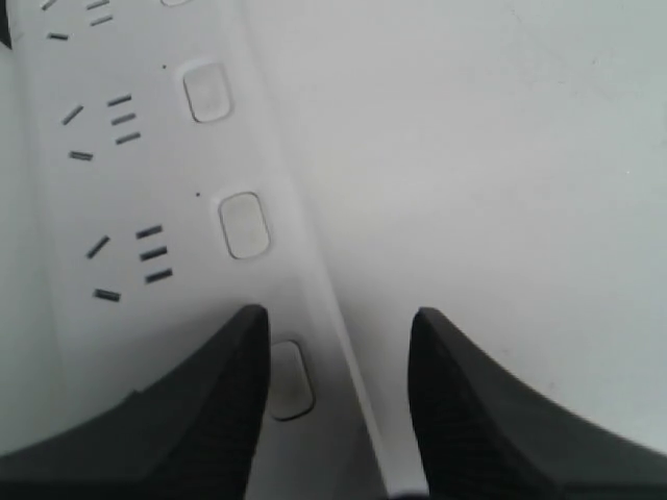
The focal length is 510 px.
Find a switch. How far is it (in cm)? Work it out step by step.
Pixel: (290, 380)
Edges: (291, 341), (291, 419)
Apparent size = 419 − 341 = 78 px
True size ≈ 1.7 cm
Depth = focal length × true size ÷ apparent size = 510 × 1.7 ÷ 78 = 11.1 cm
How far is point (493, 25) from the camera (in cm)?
16.3
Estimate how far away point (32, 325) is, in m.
0.154
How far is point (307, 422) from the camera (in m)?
0.118
